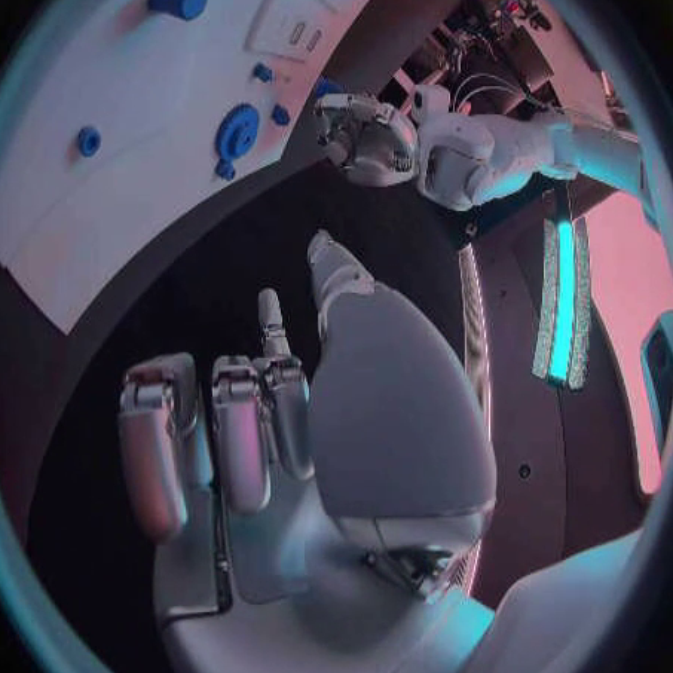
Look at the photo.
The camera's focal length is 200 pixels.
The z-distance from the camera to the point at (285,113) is 0.203 metres.
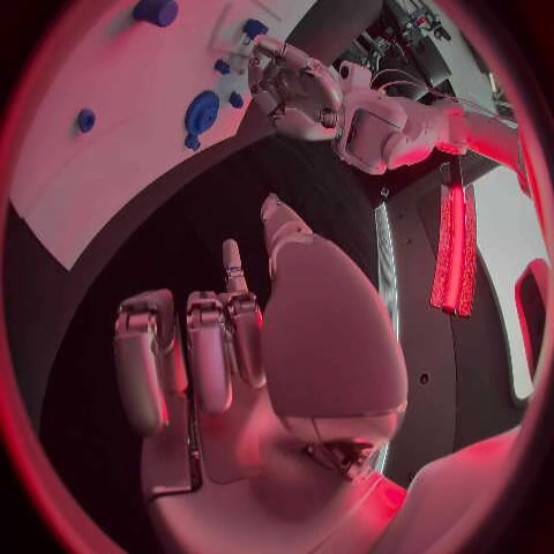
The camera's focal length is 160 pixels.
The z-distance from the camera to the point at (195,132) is 0.183 metres.
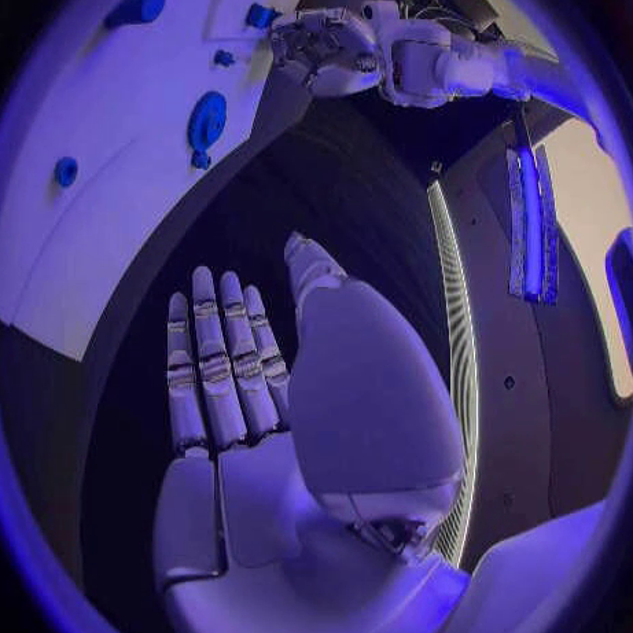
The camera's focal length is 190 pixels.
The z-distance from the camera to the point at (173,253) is 0.256 metres.
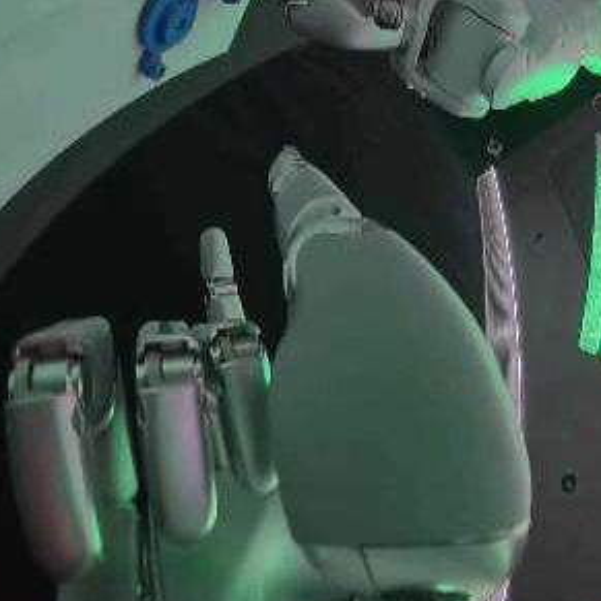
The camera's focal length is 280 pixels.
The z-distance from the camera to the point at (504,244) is 1.641 metres.
